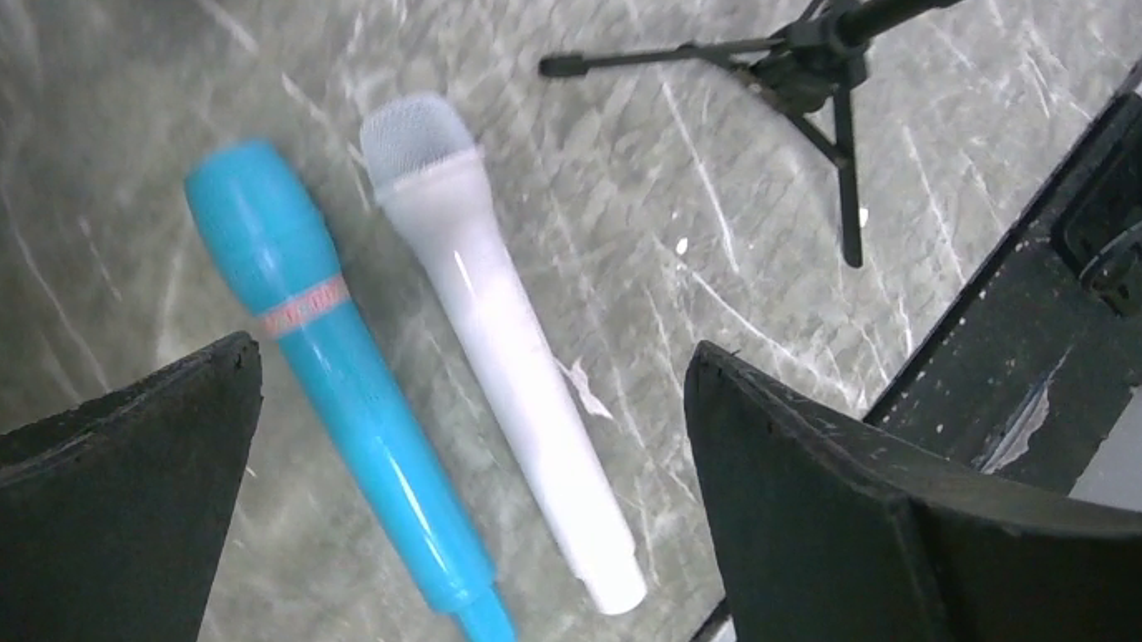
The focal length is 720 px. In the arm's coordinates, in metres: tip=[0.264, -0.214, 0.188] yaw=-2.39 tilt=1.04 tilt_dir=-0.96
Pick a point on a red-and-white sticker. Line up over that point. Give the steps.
Red-and-white sticker: at (321, 297)
Spot straight below the gripper: (398, 358)
Error right in the picture ≈ -0.034 m
Error up in the picture ≈ 0.022 m
Picture right, in the arm's axes = (cos(yaw), sin(yaw)) = (cos(-2.39), sin(-2.39)) = (-0.731, -0.683)
Picture up, in the arm's axes = (-sin(yaw), cos(yaw)) = (0.683, -0.731)
Move = error right · picture right + error up · picture up = -0.034 · (-0.731, -0.683) + 0.022 · (0.683, -0.731) = (0.040, 0.007) m
New position = tip + move = (0.264, -0.214) + (0.040, 0.007) = (0.304, -0.207) m
Distance to move = √(0.040² + 0.007²) = 0.041 m
Lined up already (within 0.02 m)? 0.041 ≥ 0.02, so no
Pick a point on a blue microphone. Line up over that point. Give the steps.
Blue microphone: at (263, 229)
Spot straight below the gripper: (398, 358)
Error right in the picture ≈ -0.055 m
Error up in the picture ≈ 0.046 m
Picture right, in the arm's axes = (cos(yaw), sin(yaw)) = (cos(-2.39), sin(-2.39)) = (-0.731, -0.683)
Picture up, in the arm's axes = (-sin(yaw), cos(yaw)) = (0.683, -0.731)
Move = error right · picture right + error up · picture up = -0.055 · (-0.731, -0.683) + 0.046 · (0.683, -0.731) = (0.072, 0.004) m
New position = tip + move = (0.264, -0.214) + (0.072, 0.004) = (0.336, -0.210) m
Distance to move = √(0.072² + 0.004²) = 0.072 m
Lined up already (within 0.02 m)? 0.072 ≥ 0.02, so no
